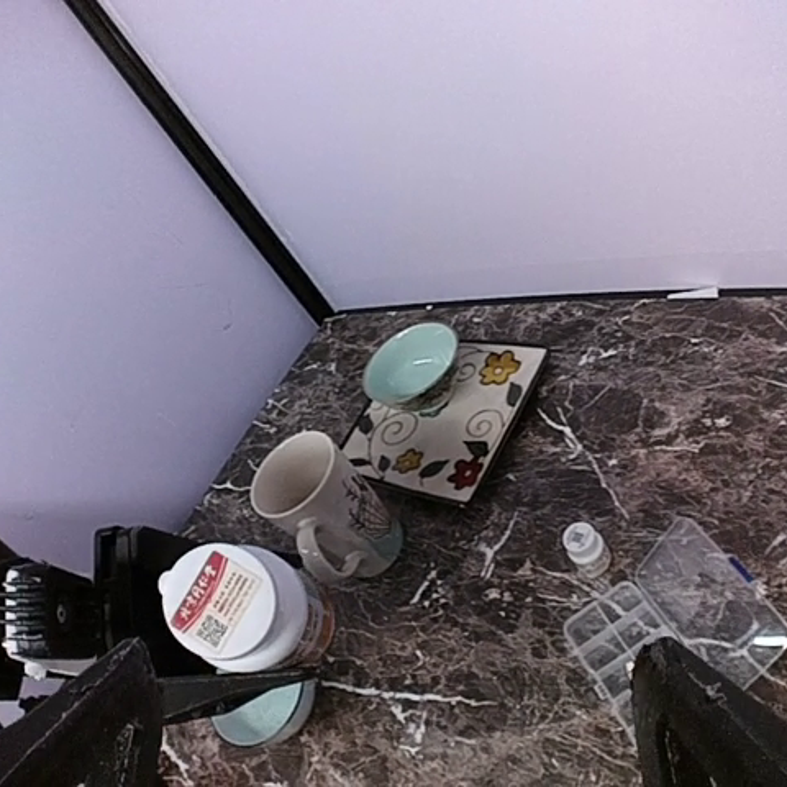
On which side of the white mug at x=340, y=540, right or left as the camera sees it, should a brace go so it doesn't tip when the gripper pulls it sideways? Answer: Right
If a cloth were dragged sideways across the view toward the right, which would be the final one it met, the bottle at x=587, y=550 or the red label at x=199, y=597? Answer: The bottle
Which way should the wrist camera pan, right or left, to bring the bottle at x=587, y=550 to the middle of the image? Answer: Right
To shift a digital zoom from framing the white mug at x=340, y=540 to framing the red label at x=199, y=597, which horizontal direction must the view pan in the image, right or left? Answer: Left
